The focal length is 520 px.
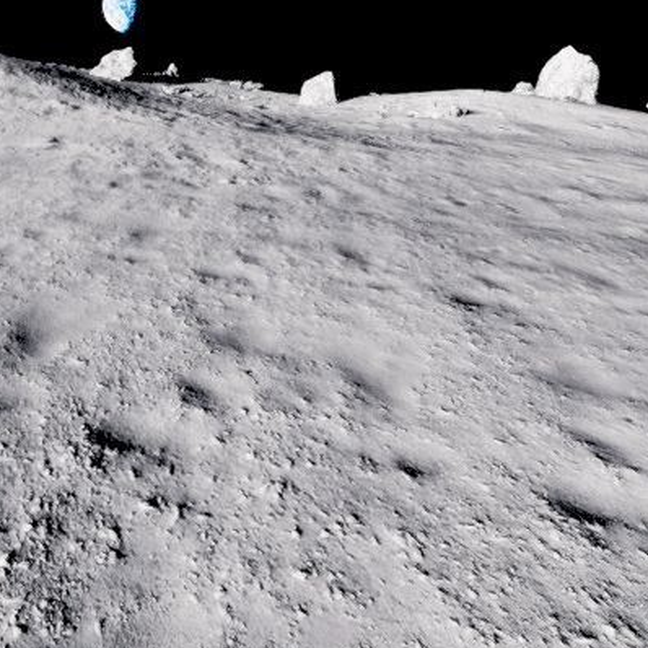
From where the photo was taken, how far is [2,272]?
7.44 m

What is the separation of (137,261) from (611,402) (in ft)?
22.9

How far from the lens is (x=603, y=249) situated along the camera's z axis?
1148cm

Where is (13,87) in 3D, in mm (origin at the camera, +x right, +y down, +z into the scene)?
(-16299, -12486, 24863)

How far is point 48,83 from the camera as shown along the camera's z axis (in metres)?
26.7

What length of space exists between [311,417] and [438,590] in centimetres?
200

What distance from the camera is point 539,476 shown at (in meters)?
5.15

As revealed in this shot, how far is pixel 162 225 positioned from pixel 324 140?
13.2m

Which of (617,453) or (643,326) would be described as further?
(643,326)

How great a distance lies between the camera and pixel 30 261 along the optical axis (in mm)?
7945

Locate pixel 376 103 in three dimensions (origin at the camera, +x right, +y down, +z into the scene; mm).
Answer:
(3432, -15246, 36183)

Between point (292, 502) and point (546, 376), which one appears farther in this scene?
point (546, 376)

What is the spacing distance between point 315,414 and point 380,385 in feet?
3.32

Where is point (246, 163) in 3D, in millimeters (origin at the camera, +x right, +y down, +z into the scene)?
(-2527, -5143, 16258)

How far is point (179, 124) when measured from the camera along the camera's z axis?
22475 mm

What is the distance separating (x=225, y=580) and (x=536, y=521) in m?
2.60

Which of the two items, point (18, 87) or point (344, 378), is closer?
point (344, 378)

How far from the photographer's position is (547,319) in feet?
27.1

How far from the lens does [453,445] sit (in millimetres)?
5367

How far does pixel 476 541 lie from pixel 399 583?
0.80m

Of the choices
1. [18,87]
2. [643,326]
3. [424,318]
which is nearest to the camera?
[424,318]

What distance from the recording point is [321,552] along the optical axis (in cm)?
399

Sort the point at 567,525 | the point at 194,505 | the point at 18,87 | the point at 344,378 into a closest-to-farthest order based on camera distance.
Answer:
1. the point at 194,505
2. the point at 567,525
3. the point at 344,378
4. the point at 18,87
